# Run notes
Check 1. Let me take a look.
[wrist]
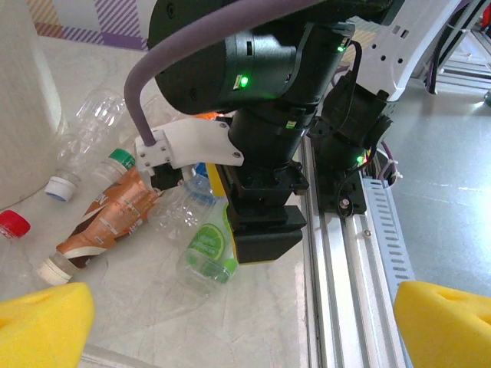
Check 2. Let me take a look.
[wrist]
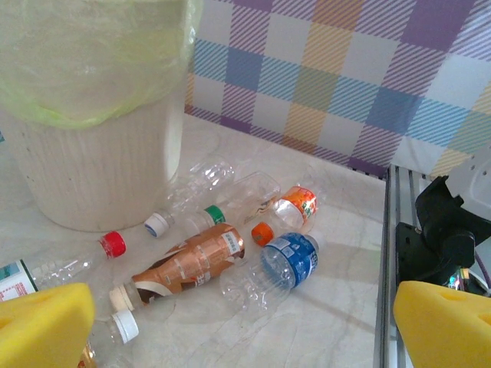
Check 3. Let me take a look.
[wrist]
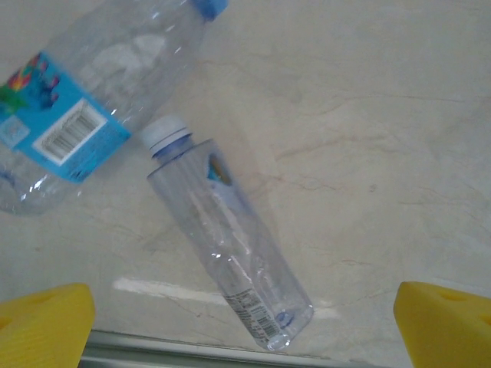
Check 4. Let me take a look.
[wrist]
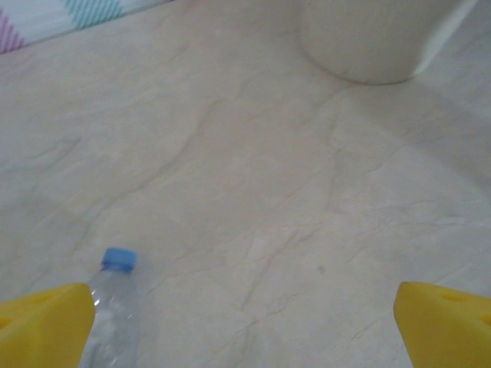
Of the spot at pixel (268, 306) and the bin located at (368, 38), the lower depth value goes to the spot at pixel (268, 306).
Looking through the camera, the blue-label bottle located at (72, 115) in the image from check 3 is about 16.6 centimetres away.
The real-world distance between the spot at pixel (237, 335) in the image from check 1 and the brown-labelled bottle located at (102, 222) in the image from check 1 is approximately 18.9 centimetres.
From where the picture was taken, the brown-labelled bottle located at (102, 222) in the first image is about 32.3 centimetres away.
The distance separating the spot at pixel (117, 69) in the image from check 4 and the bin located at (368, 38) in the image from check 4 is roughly 37.1 centimetres.
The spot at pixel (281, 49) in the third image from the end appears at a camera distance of 66.2 centimetres.
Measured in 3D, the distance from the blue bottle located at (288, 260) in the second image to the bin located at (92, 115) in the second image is 27.0 centimetres.
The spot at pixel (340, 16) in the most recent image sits 37.6 centimetres from the camera.
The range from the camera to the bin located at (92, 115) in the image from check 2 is 30.0 centimetres.
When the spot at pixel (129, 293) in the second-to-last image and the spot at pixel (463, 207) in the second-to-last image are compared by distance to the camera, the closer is the spot at pixel (129, 293) in the second-to-last image.
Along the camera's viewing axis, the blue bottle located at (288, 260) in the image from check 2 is 36.5 centimetres out.
